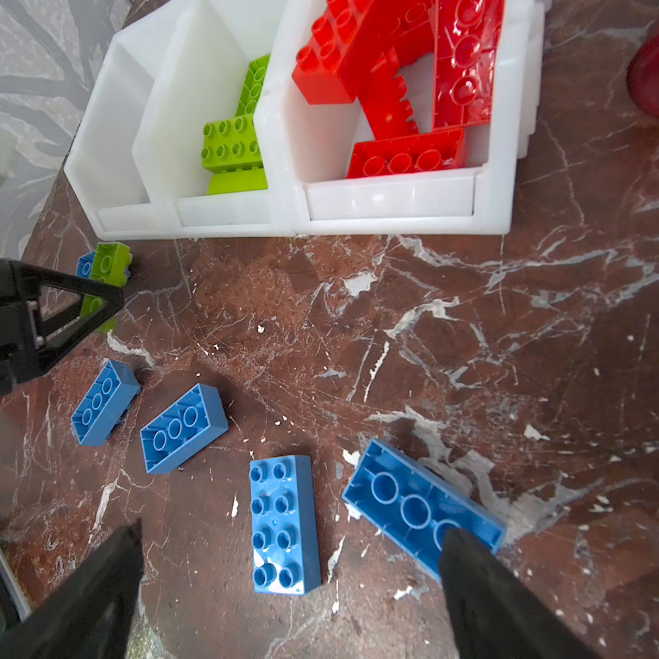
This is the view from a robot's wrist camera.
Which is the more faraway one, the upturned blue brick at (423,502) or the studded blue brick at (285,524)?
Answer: The studded blue brick is further.
